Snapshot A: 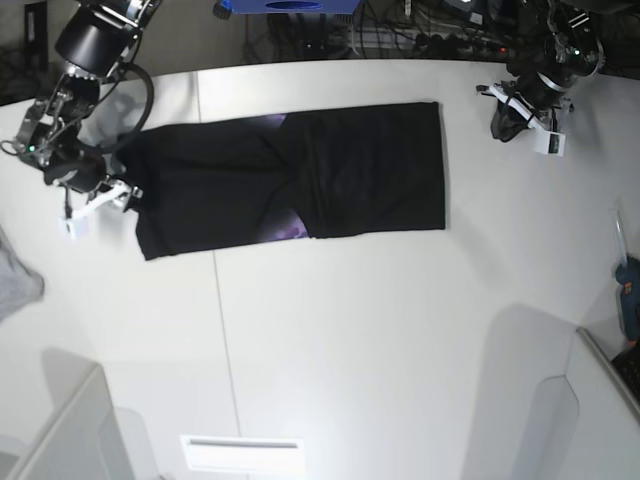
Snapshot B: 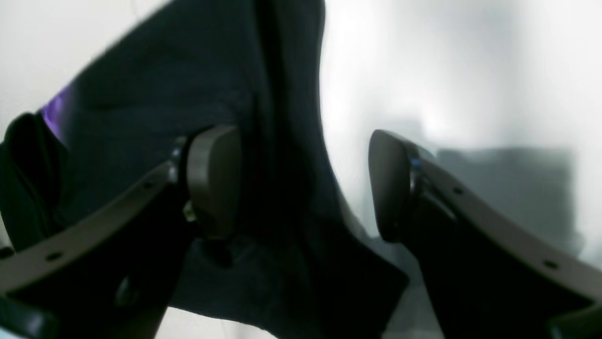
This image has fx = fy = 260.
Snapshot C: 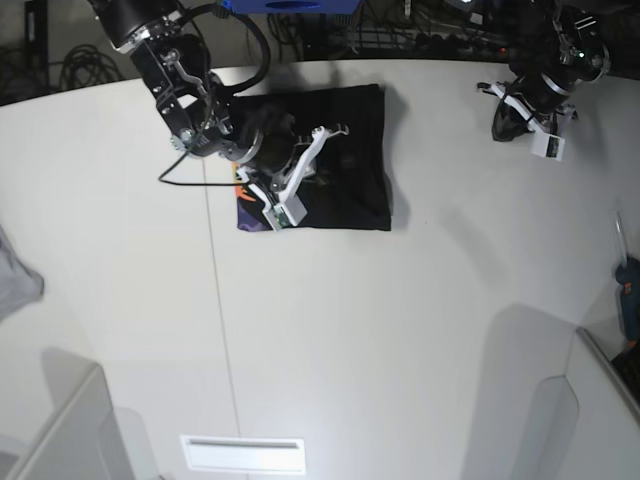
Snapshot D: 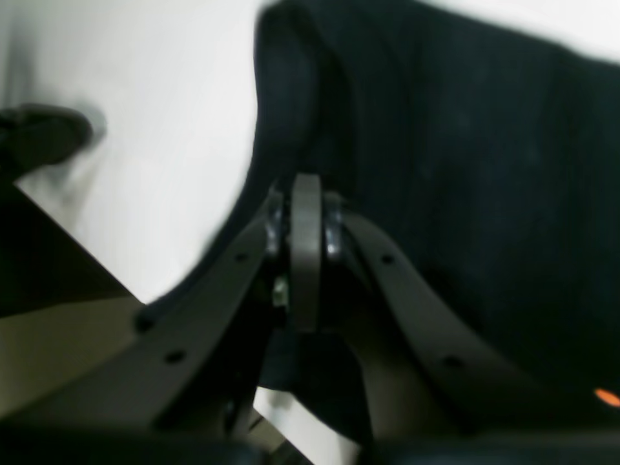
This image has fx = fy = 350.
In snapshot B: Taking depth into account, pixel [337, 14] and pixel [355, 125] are 0.055 metres apart.
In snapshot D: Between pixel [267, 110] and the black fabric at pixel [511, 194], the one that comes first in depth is the black fabric at pixel [511, 194].
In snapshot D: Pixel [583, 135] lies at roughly 0.158 metres from the camera.
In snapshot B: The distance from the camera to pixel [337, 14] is 0.127 metres.
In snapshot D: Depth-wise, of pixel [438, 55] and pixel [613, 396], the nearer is pixel [613, 396].
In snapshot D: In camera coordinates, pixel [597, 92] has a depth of 0.155 metres.
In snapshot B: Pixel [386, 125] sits 0.129 metres from the camera.
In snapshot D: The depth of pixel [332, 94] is 0.209 metres.
